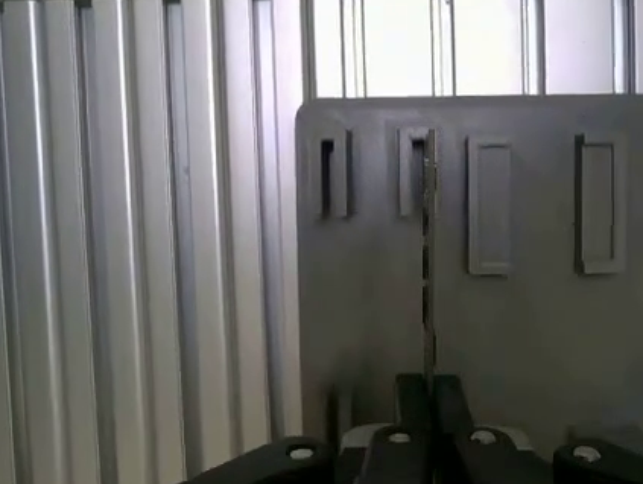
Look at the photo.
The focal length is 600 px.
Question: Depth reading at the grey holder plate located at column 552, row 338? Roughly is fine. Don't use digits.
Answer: Twenty-five centimetres.

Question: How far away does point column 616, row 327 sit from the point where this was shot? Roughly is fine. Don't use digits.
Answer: Twenty-five centimetres.

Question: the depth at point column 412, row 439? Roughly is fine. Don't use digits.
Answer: Eleven centimetres.

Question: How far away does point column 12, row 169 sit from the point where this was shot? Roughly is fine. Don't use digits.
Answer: Twenty-eight centimetres.

